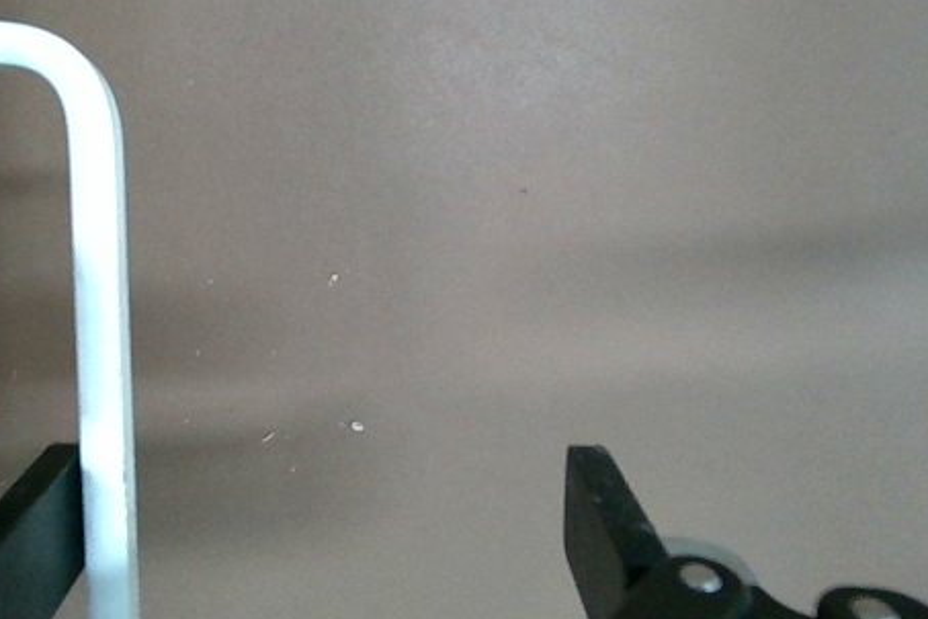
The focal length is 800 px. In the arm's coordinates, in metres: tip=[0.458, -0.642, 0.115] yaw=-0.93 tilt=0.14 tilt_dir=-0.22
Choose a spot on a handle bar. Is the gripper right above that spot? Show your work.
Handle bar: pixel (103, 316)
Spot straight below the gripper: (320, 375)
Offset right in the image ~ -0.038 m
Offset up in the image ~ 0.044 m
Image right, in the arm's axes = (cos(yaw), sin(yaw)) = (cos(-0.93), sin(-0.93)) = (0.598, -0.802)
Image up, in the arm's axes = (-sin(yaw), cos(yaw)) = (0.802, 0.598)
Move = offset right * image right + offset up * image up = -0.038 * (0.598, -0.802) + 0.044 * (0.802, 0.598) = (0.013, 0.057) m
New position = tip + move = (0.458, -0.642) + (0.013, 0.057) = (0.471, -0.585) m
Distance to move = sqrt(0.013**2 + 0.057**2) = 0.058 m
Lined up (within 0.02 m)? 0.058 >= 0.02, so no
